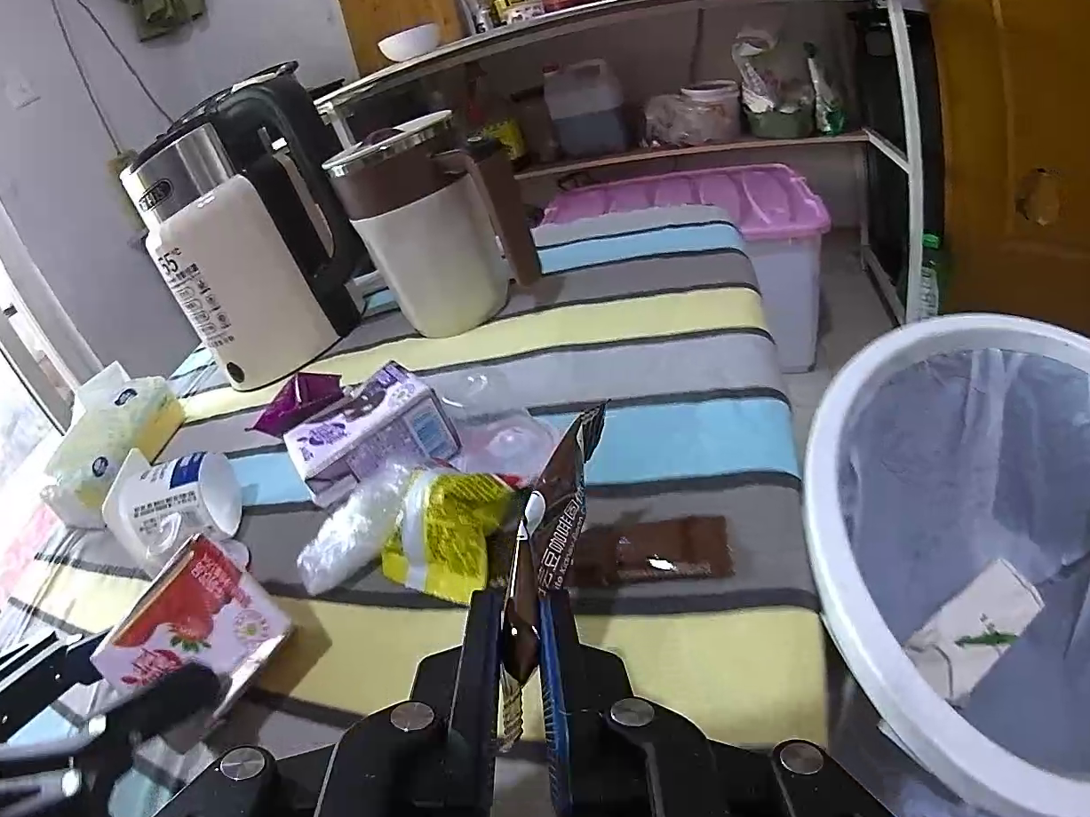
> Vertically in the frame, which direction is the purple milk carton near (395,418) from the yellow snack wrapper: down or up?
up
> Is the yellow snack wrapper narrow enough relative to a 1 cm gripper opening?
no
